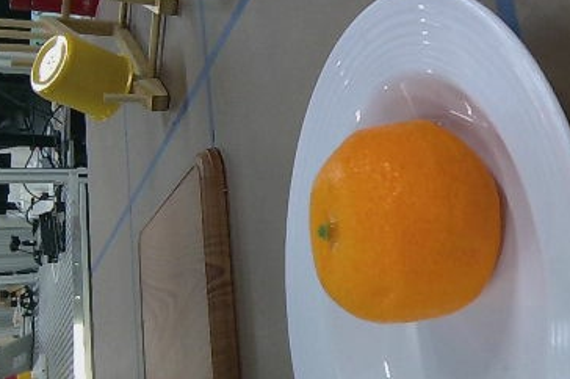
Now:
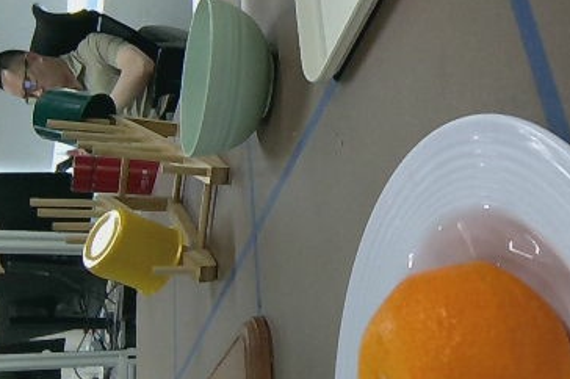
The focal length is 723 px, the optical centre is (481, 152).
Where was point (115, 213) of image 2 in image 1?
[61, 39]
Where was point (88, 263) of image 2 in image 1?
[36, 87]
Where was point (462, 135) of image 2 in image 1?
[412, 2]
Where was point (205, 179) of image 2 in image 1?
[154, 8]
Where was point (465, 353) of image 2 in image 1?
[405, 201]
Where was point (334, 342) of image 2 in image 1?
[286, 177]
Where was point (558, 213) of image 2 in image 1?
[493, 86]
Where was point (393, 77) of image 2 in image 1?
out of view
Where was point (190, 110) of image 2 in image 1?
out of view
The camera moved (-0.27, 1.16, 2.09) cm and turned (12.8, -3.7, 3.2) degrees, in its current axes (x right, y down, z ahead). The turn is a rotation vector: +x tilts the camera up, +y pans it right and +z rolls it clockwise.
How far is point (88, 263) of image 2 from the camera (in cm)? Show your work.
In image 1: (36, 87)
Lens distortion: small
With the camera's turn undone = (36, 87) rotated by (-12.8, 3.7, -3.2) degrees = (96, 272)
Disparity in y = 272 - 263 = 9 px, too small to triangulate
Depth: about 73.4 cm
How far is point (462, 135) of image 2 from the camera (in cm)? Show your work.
In image 1: (412, 2)
Lens distortion: small
With the camera's turn undone = (412, 2) rotated by (-12.8, 3.7, -3.2) degrees = (456, 169)
Disparity in y = 169 - 135 = 34 px
Pixels from centre = 169 - 152 = 17 px
Depth = (focal length * move down - pixels from centre * move ahead) / disparity = (723 * 1.16 - 17 * 2.09) / 34 = (838.68 - 35.53) / 34 = 803.15 / 34 = 23.6 cm
